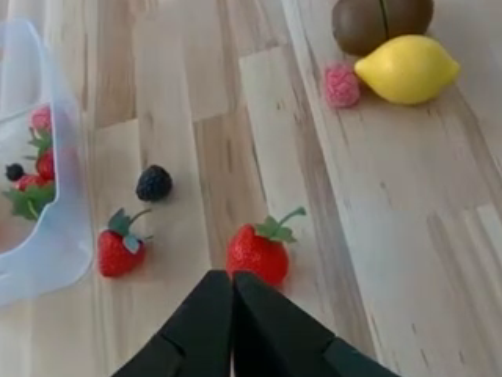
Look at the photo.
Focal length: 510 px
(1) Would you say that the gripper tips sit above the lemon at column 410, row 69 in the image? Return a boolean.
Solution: False
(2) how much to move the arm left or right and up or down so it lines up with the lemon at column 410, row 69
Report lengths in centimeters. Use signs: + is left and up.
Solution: -12.3, 3.0
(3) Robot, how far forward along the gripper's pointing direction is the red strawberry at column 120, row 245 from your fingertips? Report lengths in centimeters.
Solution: 21.0
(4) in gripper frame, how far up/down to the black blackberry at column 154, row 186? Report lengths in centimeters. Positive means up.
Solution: -4.9
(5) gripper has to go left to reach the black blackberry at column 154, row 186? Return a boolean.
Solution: True
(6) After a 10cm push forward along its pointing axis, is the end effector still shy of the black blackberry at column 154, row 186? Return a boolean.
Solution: True
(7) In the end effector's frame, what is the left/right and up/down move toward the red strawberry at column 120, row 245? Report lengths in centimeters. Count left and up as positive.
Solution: 5.9, -8.2
